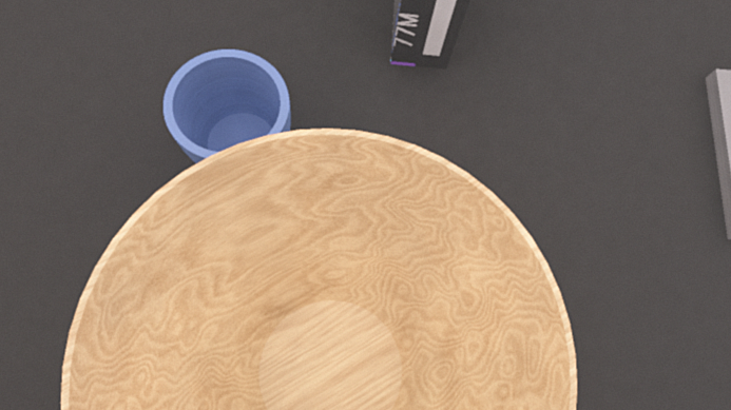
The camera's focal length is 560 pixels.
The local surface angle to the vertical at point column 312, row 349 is 90°.
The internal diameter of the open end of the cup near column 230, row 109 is 0.059 meters.
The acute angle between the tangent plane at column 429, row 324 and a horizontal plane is 54°.
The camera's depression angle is 71°.
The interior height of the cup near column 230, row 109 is 0.052 meters.
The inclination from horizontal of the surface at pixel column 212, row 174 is 80°.
